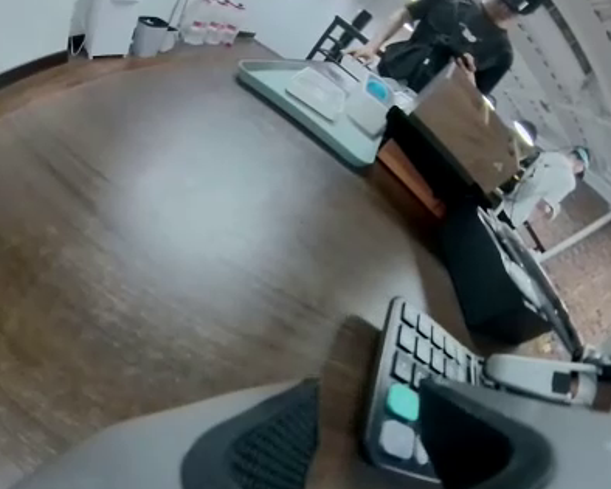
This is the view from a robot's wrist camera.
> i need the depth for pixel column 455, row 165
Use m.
0.323
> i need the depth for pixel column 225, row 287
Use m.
0.140
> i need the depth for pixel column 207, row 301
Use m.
0.130
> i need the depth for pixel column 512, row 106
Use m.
3.812
